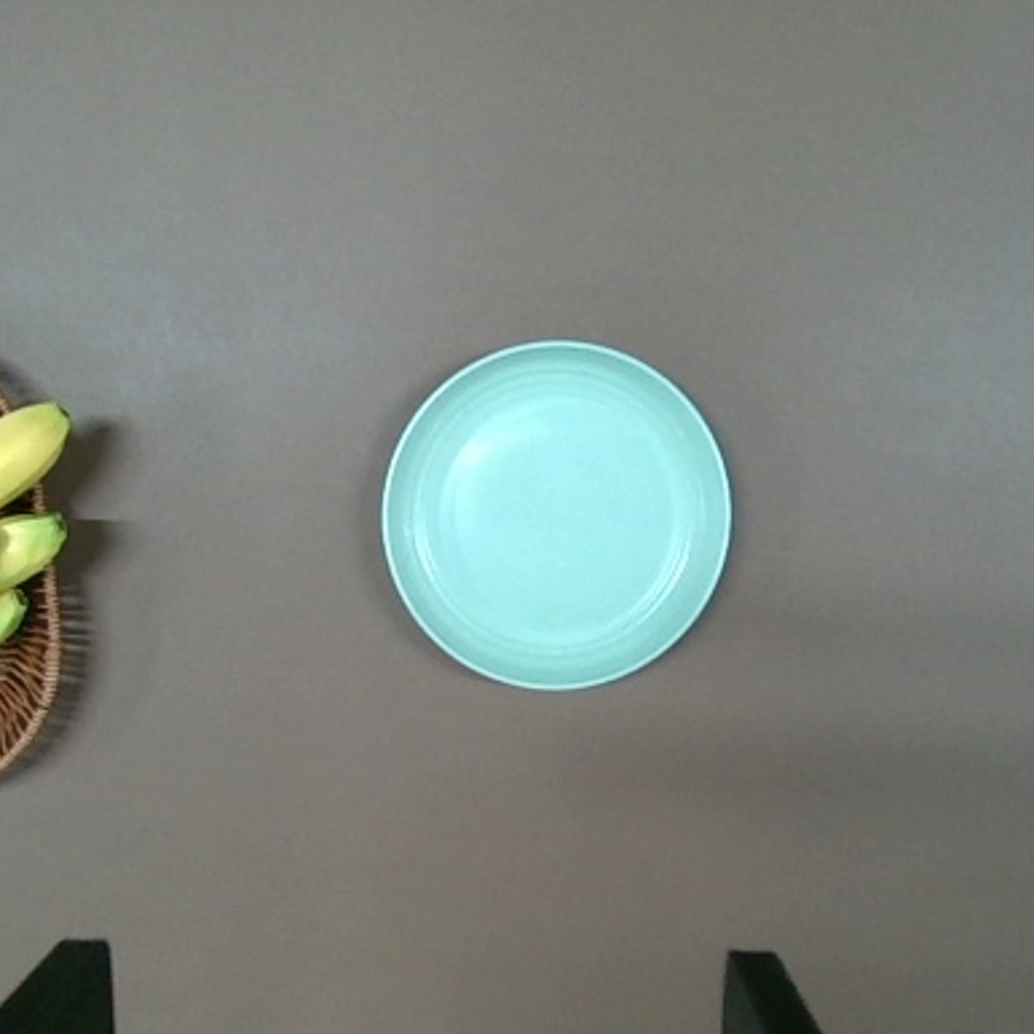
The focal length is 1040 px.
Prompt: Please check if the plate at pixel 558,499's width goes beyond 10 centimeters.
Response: Yes.

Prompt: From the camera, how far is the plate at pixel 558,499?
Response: 61 centimeters.

